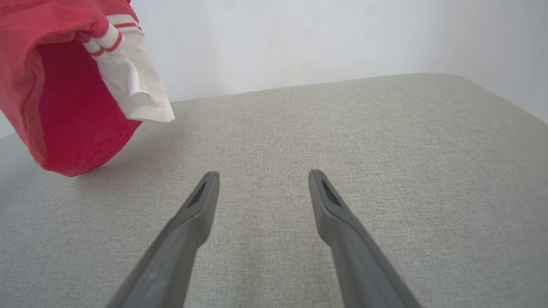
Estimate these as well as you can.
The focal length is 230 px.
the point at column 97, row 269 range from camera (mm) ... 186
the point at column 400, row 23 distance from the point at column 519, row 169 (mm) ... 468
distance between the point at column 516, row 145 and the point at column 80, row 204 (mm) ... 505
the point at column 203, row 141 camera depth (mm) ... 309
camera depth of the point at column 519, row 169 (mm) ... 217
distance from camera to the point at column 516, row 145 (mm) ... 247
